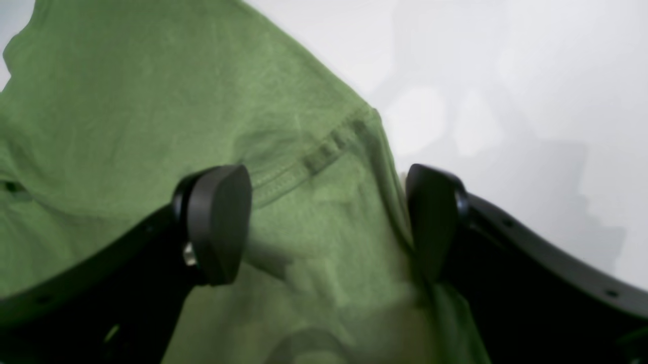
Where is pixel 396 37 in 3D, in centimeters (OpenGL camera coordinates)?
(2.7, 5.5, -10.4)

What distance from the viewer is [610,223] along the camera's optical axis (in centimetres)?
9.5

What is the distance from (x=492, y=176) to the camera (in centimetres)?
10.2

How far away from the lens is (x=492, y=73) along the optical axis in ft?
0.32

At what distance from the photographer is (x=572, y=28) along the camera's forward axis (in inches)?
3.55

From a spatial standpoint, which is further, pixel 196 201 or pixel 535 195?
pixel 535 195

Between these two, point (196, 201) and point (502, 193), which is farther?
point (502, 193)

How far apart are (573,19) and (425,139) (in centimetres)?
6.0

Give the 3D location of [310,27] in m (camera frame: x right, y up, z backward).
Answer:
(-0.006, 0.063, -0.113)

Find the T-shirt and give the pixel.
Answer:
[152,126]

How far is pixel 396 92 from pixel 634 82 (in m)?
0.08

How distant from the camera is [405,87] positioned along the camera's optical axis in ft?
0.34

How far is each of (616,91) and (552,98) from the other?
0.062 ft

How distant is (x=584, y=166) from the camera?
0.311ft

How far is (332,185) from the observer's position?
10.4cm

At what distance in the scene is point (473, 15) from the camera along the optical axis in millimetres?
96

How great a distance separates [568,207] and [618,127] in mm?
30
